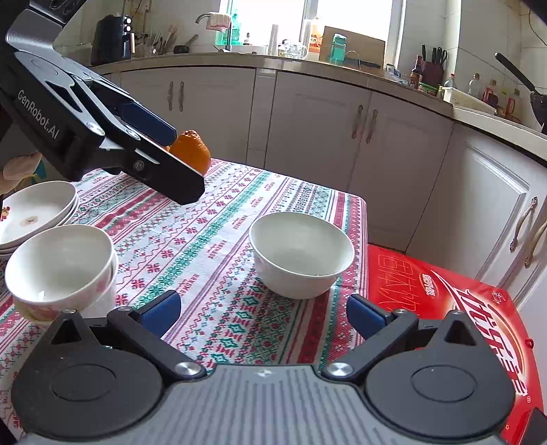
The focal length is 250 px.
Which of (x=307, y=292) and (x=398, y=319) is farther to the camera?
(x=307, y=292)

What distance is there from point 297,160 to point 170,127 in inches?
36.42

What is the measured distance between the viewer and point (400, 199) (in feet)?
3.408

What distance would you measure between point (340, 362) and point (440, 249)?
96.5 cm

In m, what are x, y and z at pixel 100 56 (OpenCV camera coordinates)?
(-0.949, -0.948, 0.967)

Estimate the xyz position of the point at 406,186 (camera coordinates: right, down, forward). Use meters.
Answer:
(0.577, -0.160, 1.005)

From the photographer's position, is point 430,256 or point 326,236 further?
point 430,256

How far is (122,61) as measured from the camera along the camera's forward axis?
3.112 ft

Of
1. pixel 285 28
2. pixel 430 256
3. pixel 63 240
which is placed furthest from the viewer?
pixel 285 28

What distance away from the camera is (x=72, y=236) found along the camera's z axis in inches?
7.72

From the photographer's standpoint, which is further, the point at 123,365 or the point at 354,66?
the point at 354,66

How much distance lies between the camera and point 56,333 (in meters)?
0.054

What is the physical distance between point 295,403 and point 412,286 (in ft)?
1.092

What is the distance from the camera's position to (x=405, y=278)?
12.82 inches

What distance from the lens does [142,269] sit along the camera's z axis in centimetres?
25.9

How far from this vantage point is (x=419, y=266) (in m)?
0.353

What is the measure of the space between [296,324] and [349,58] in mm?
1364

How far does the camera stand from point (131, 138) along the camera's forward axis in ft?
0.277

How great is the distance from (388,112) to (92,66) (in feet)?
5.138

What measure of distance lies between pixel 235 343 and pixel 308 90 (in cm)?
96.1

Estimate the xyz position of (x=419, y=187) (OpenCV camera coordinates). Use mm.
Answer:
(637, -160, 987)

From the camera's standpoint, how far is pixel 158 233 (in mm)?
317

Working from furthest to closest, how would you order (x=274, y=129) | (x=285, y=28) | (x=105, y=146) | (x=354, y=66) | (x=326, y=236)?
1. (x=285, y=28)
2. (x=354, y=66)
3. (x=274, y=129)
4. (x=326, y=236)
5. (x=105, y=146)
